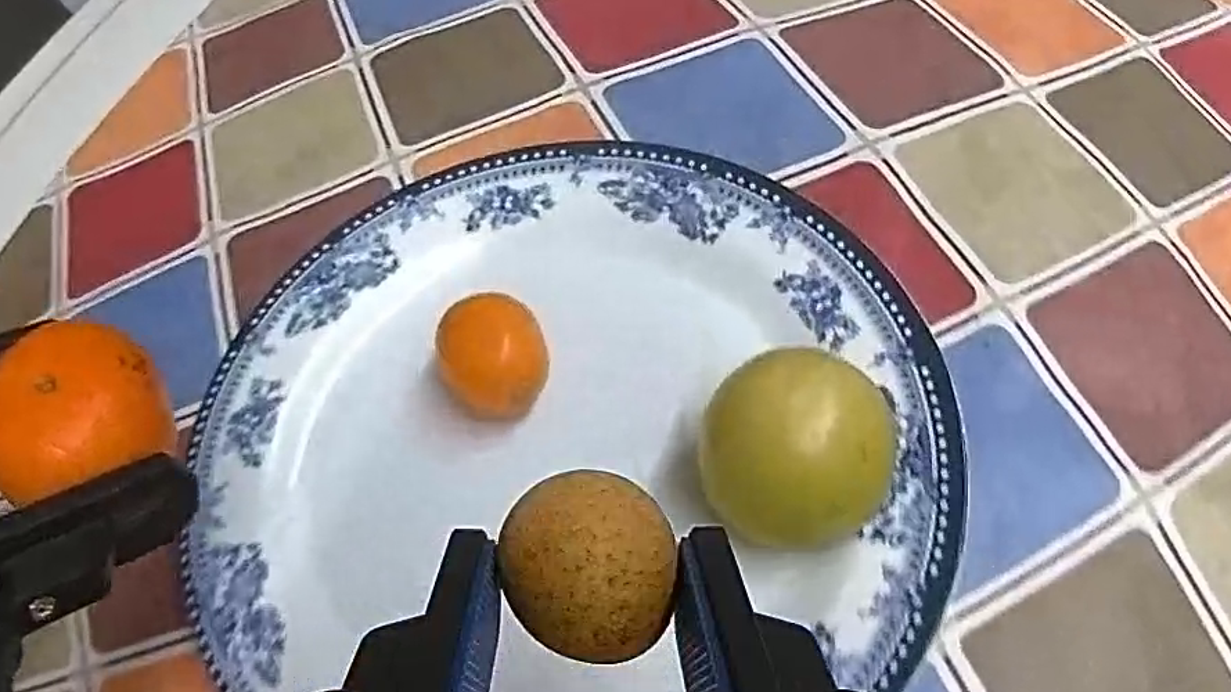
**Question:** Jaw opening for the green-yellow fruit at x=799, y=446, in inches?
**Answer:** roughly 1.8 in

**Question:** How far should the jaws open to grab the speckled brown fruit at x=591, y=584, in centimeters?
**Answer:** roughly 2.3 cm

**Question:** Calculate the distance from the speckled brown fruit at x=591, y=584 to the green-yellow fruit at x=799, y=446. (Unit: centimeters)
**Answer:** roughly 9.2 cm

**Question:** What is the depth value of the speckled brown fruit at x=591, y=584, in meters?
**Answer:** roughly 0.103 m

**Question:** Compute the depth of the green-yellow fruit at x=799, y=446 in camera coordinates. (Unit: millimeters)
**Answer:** roughly 183 mm

